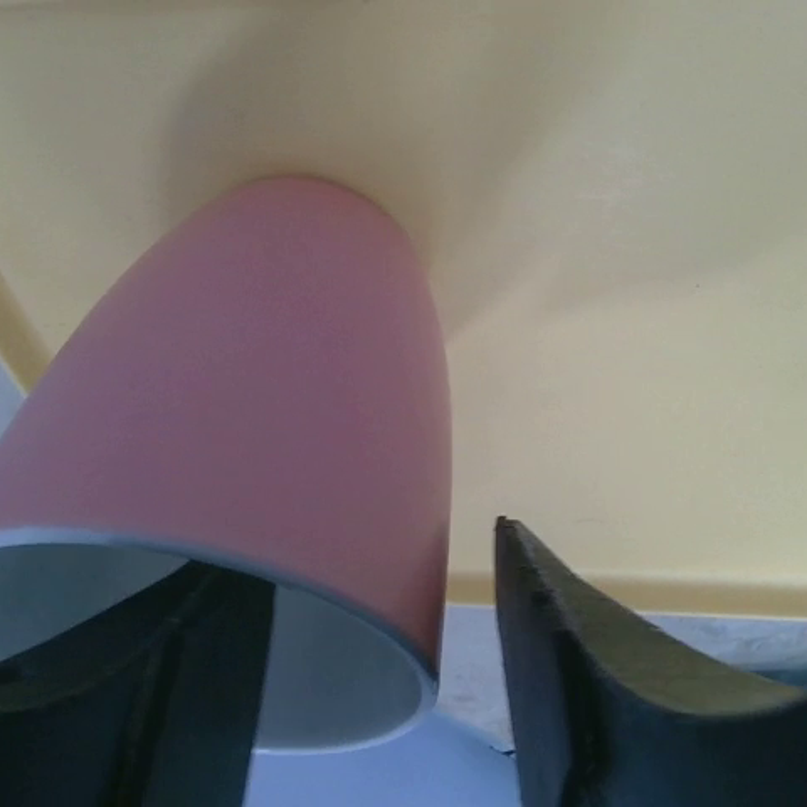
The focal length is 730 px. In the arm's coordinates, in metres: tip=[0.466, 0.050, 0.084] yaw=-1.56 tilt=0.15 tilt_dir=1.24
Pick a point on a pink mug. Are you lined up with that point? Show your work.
Pink mug: pixel (239, 385)
Going straight down, the gripper lands at: (385, 528)
Offset right in the image: about -0.017 m
Offset up in the image: about 0.051 m
Image right, in the arm's axes = (cos(yaw), sin(yaw)) = (cos(-1.56), sin(-1.56)) = (0.011, -1.000)
Image up, in the arm's axes = (-sin(yaw), cos(yaw)) = (1.000, 0.011)
Move = offset right * image right + offset up * image up = -0.017 * (0.011, -1.000) + 0.051 * (1.000, 0.011) = (0.051, 0.018) m
New position = tip + move = (0.466, 0.050) + (0.051, 0.018) = (0.517, 0.068) m
Length of the move = sqrt(0.051^2 + 0.018^2) = 0.054 m
Lined up (within 0.02 m)? 0.054 >= 0.02, so no
